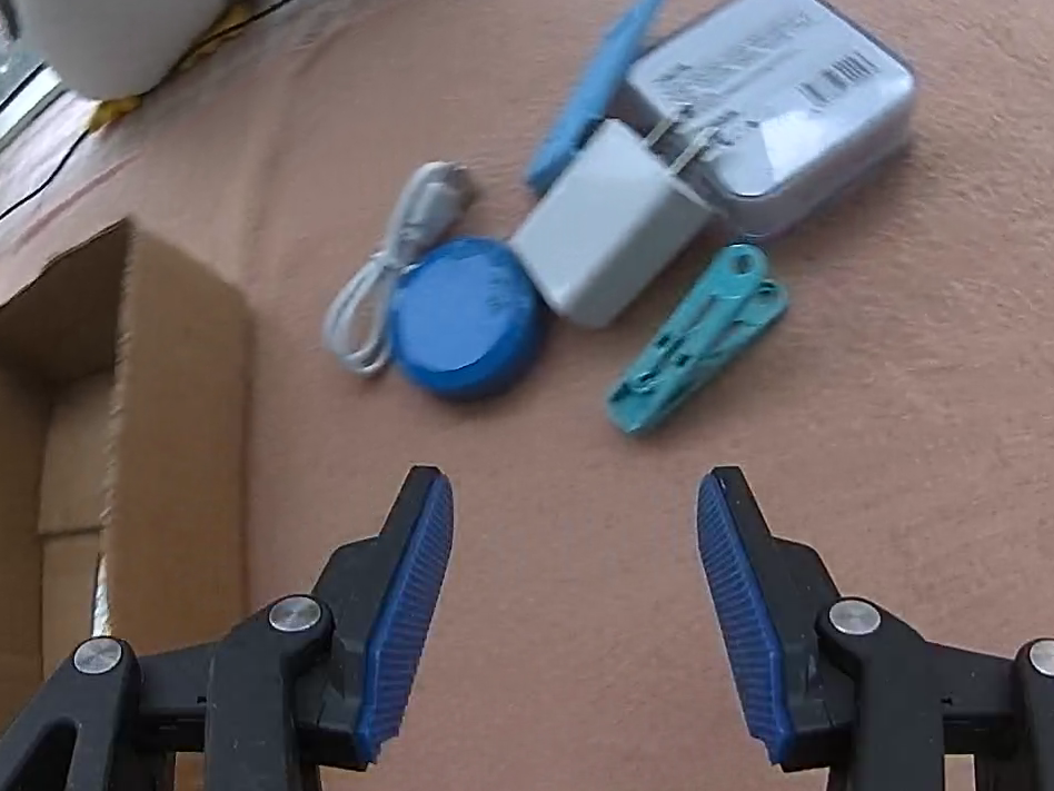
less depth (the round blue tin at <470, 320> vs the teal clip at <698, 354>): The teal clip
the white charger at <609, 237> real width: 1.9 in
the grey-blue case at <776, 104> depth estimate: 7.2 in
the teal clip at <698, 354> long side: 2.2 in
